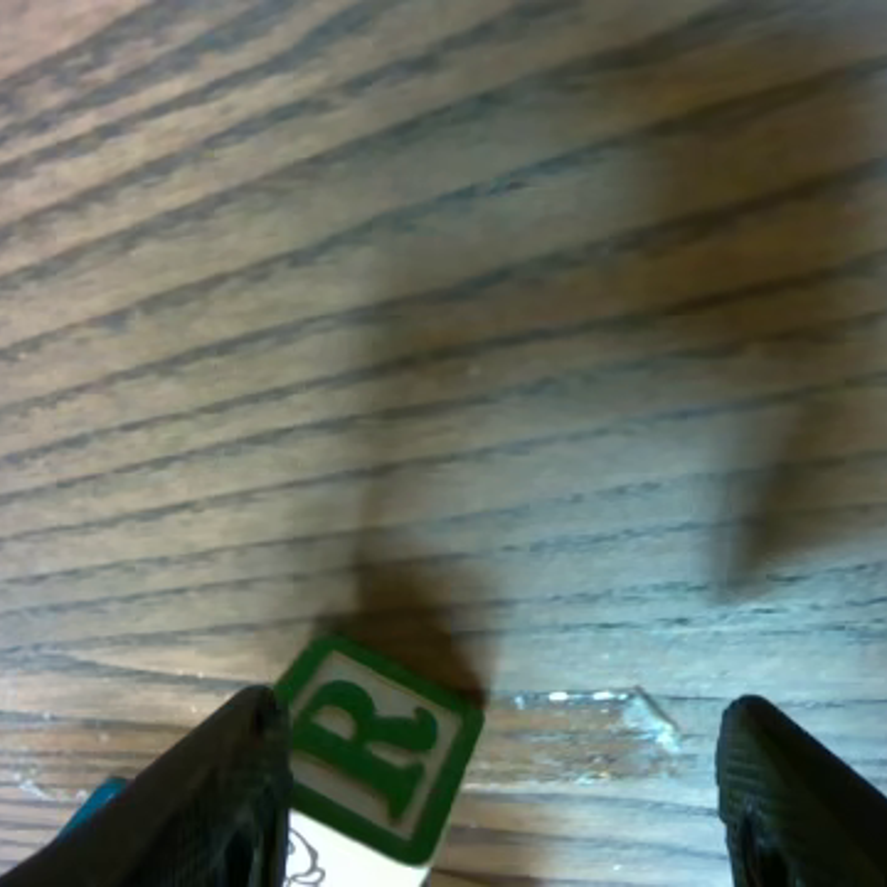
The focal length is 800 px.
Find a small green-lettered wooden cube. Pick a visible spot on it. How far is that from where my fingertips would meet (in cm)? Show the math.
Where the fingertips would meet: pixel (521, 734), depth ≈ 9.5 cm
Small green-lettered wooden cube: pixel (385, 728), depth ≈ 11.5 cm
Forward = object depth - fingertip depth = 11.5 - 9.5 = 2.0 cm
Right of the fingertips ≈ -2.0 cm
Down from the fingertips ≈ 0.6 cm
Straight-line distance = √(forward² + right² + down²) = √(2.0² + (-2.0)² + 0.6²) = 2.9 cm
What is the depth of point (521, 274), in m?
0.096
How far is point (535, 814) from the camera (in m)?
0.132
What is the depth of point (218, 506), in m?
0.120
